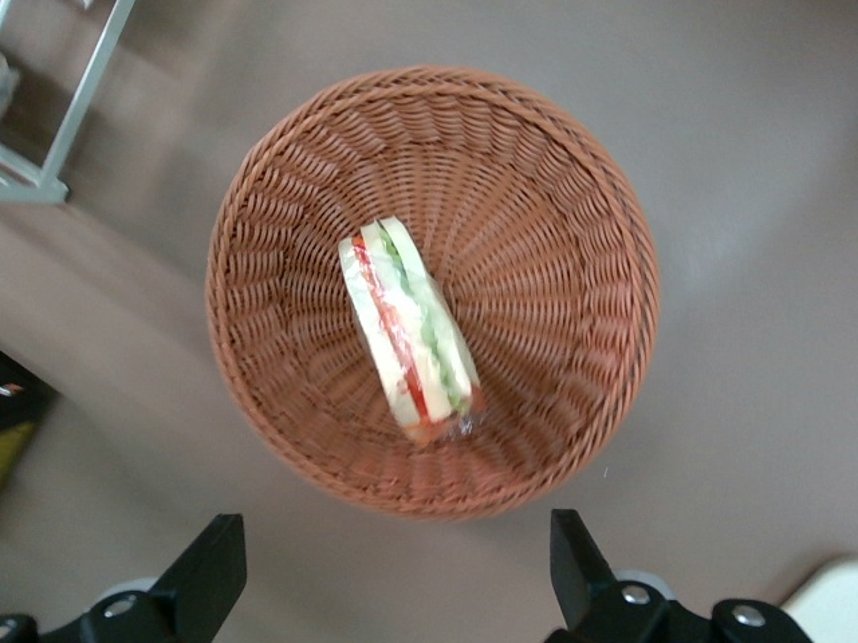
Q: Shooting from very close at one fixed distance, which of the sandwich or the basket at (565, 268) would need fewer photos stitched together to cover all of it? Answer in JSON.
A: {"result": "the sandwich"}
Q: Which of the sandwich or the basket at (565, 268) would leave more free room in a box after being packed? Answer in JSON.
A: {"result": "the sandwich"}
